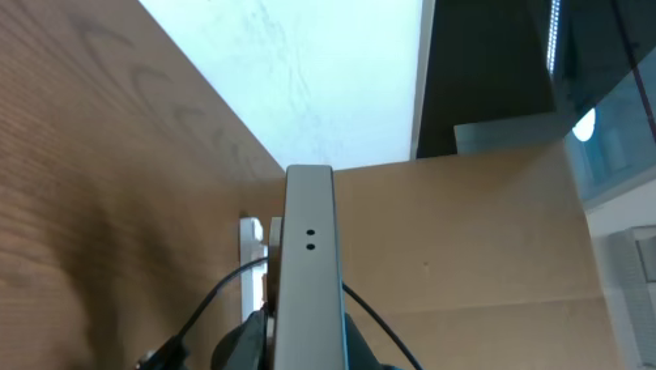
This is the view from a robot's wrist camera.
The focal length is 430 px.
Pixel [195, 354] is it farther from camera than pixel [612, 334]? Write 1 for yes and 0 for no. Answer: 0
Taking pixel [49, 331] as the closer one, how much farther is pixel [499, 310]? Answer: About 72.8 cm
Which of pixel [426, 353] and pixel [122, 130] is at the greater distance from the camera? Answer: Pixel [426, 353]
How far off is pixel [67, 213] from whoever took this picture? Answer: About 36.3 cm
